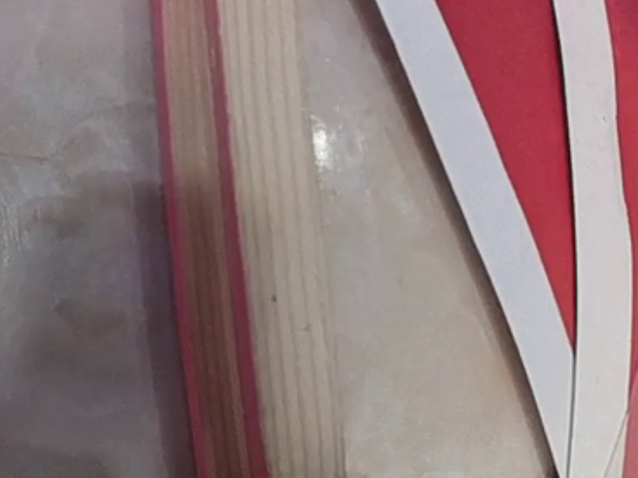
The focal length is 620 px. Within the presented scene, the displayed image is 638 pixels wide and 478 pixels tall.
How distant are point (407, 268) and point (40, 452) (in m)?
0.08

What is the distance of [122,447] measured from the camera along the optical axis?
9.9 centimetres

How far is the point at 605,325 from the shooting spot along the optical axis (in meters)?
0.15

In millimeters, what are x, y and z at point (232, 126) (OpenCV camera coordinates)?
(-13, -17, 90)

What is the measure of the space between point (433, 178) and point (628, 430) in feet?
0.31

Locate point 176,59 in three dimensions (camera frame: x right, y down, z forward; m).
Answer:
(-0.024, -0.030, 0.098)

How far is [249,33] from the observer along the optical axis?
0.302 ft

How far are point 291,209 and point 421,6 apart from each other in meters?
0.06

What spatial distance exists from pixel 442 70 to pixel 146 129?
0.06 meters

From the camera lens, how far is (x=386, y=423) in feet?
0.40

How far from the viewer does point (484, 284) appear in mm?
135

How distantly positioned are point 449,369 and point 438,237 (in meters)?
0.03

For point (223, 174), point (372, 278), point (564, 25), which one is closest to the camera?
point (223, 174)

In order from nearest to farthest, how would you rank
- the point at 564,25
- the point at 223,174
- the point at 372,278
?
the point at 223,174
the point at 372,278
the point at 564,25

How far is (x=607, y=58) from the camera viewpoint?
0.508 ft

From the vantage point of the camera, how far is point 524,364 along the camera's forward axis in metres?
0.13

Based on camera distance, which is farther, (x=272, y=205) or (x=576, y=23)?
(x=576, y=23)

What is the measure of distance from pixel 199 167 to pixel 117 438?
49mm

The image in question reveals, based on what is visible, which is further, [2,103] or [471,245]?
[471,245]

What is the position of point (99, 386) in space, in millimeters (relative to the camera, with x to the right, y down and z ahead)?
(-37, 25, 98)

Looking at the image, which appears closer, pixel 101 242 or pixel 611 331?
pixel 101 242

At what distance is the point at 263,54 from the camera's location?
93 millimetres

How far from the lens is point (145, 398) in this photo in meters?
0.10
